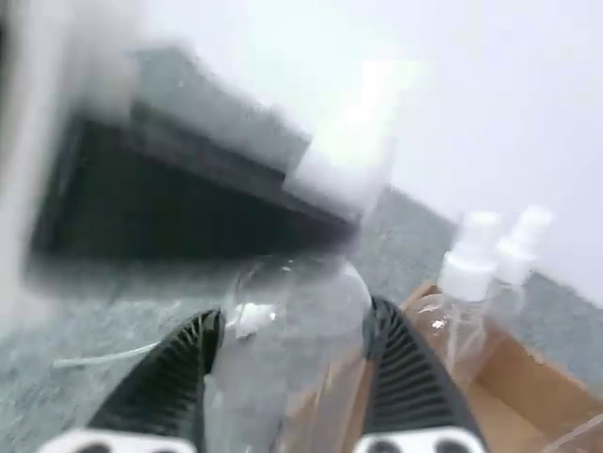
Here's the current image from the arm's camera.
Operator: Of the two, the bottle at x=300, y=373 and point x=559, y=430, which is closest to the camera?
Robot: the bottle at x=300, y=373
